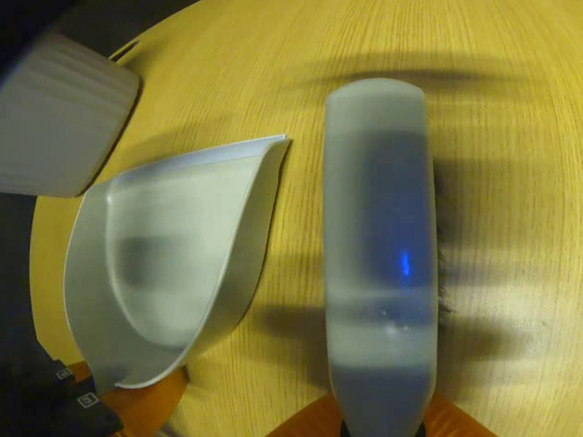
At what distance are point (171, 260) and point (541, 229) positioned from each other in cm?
21.9

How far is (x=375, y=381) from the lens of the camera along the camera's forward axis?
76mm

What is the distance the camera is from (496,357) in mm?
99

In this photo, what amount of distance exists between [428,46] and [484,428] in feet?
0.721

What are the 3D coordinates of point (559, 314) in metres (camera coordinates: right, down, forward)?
(0.121, 0.047, 0.087)

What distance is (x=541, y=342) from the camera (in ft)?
0.292

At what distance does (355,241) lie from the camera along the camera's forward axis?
0.279 ft

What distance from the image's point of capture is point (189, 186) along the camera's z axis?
0.197 metres

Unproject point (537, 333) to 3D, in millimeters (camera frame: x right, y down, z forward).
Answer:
(110, 58, 91)

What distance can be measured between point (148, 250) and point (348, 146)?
17.7cm

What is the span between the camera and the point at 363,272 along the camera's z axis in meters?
0.082

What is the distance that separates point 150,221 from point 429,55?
21.9cm

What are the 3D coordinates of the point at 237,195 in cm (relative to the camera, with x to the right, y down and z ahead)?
(-3.3, -1.6, 17.7)

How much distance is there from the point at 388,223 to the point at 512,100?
0.114 meters

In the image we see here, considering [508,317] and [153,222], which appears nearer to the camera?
[508,317]

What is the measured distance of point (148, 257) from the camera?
8.12 inches

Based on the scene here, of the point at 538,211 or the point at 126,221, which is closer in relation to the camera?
the point at 538,211

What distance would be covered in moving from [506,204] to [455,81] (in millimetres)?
82

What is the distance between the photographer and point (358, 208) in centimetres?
8.6

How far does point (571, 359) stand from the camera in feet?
0.258

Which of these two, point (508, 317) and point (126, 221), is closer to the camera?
point (508, 317)
